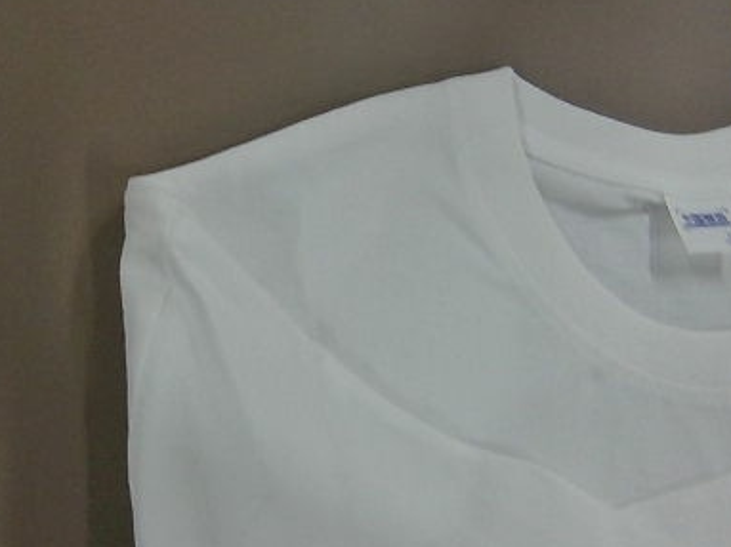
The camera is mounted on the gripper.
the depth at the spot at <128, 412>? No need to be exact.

around 26 centimeters

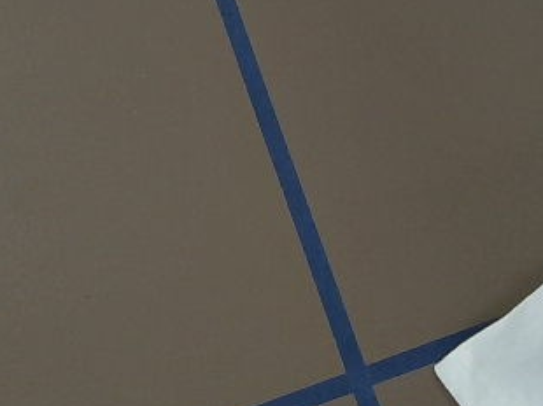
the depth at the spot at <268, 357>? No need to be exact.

around 40 centimeters

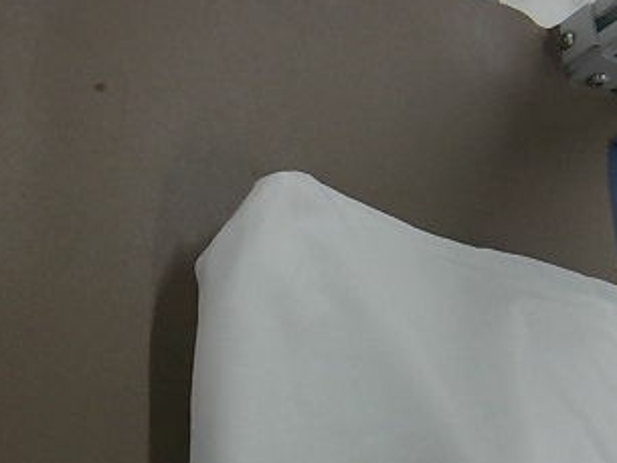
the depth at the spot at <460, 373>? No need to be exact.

around 40 centimeters

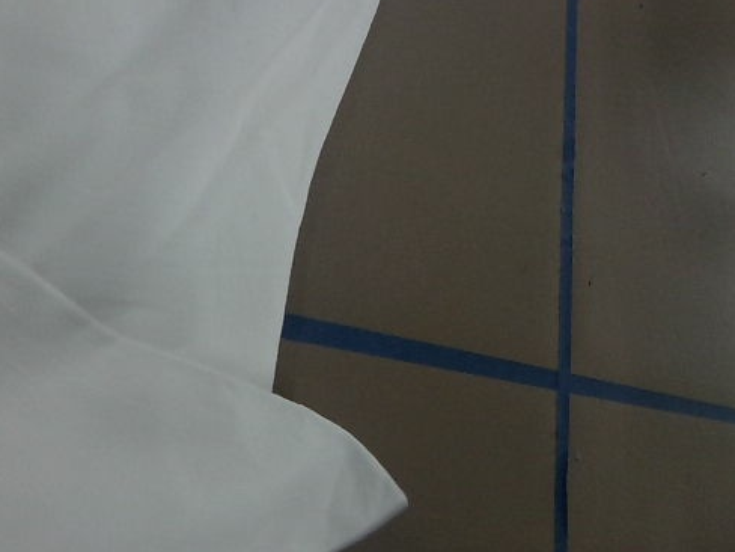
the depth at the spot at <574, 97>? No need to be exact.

around 41 centimeters

